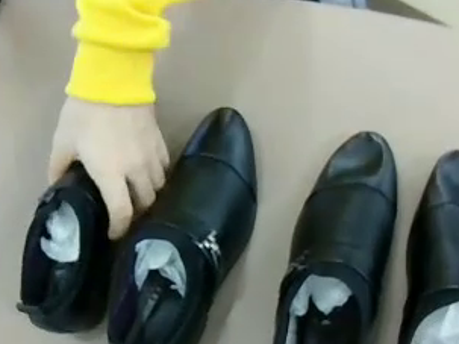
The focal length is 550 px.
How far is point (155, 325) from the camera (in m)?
0.443
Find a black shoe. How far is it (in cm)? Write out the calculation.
Location: (196, 229)
Endpoints: (138, 221), (233, 267)
Apparent span = sqrt((233 - 138)^2 + (267 - 221)^2) = 106 px
Real span: about 9.4 cm
Depth = focal length * real span / apparent span = 550 * 9.4 / 106 = 48.8 cm
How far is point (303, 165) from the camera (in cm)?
53.5
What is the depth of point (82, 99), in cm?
47.2
